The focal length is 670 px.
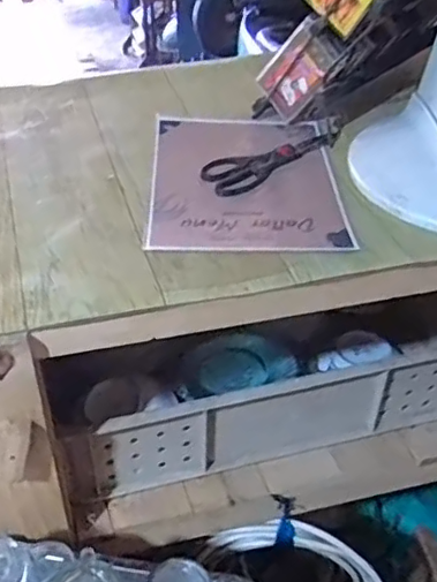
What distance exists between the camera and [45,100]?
3.118ft

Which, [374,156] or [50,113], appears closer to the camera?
[374,156]

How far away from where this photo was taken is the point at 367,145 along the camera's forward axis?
0.82 meters

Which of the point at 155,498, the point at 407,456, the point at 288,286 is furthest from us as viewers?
the point at 407,456

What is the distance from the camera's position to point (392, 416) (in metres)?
0.93

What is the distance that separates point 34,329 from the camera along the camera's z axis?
22.71 inches

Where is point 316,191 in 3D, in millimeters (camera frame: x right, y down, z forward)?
(111, -113, 783)

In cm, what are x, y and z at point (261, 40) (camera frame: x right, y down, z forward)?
(16.5, -99.5, 272.4)

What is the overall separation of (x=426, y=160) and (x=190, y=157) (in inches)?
10.62

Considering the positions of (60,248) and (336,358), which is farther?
(336,358)

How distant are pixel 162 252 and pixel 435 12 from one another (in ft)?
1.56

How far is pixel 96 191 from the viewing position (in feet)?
2.50

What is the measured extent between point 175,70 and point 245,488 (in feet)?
2.07

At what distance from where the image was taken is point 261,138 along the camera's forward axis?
0.86 m

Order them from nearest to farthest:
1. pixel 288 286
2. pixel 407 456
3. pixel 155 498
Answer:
pixel 288 286 → pixel 155 498 → pixel 407 456

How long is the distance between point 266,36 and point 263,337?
6.678 feet

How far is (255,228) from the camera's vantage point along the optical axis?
0.70 metres

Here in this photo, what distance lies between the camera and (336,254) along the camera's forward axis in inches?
26.48

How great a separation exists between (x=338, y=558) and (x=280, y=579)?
0.20 meters

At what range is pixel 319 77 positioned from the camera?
832 mm

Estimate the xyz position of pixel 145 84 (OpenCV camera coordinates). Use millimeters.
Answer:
(-112, -315, 1028)

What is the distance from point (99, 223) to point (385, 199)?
0.31 metres
